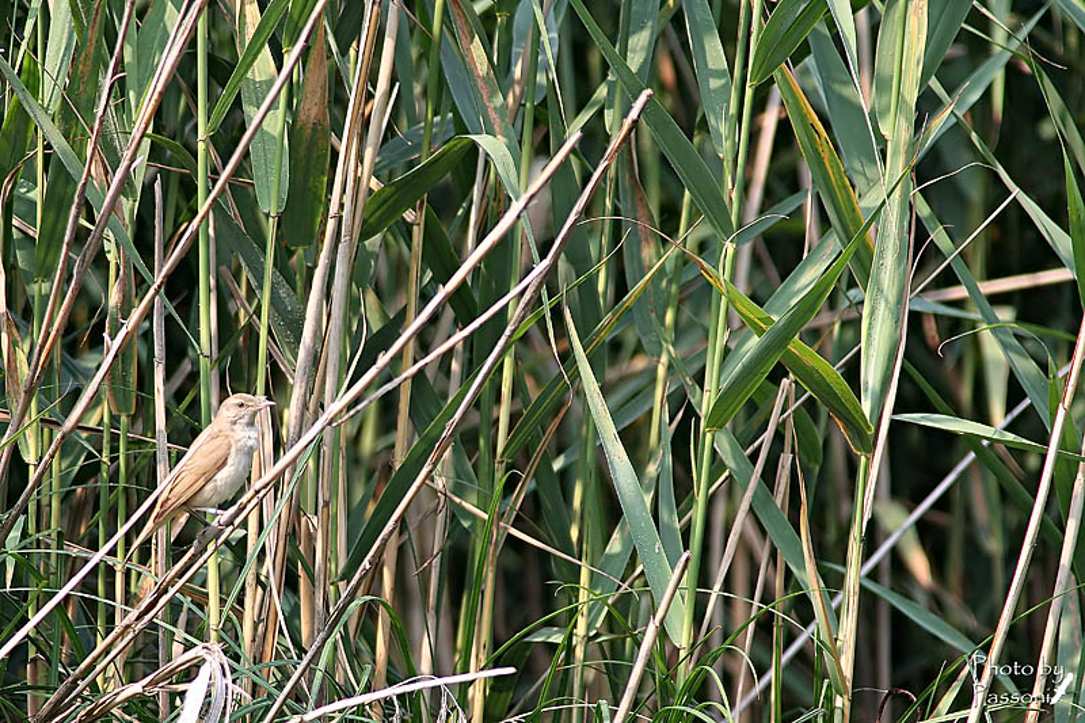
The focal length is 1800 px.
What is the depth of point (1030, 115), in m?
1.86
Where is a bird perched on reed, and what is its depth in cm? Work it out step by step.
Location: (210, 464)
Edge pixels: (126, 562), (265, 396)
Size in pixels = √((265 − 126)² + (562 − 396)²) = 217 px
Physical size ≈ 16.5 cm
Depth = focal length × physical size / size in pixels = 1800 × 16.5 / 217 = 136.9 cm
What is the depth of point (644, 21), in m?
1.34
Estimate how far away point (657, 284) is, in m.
1.38
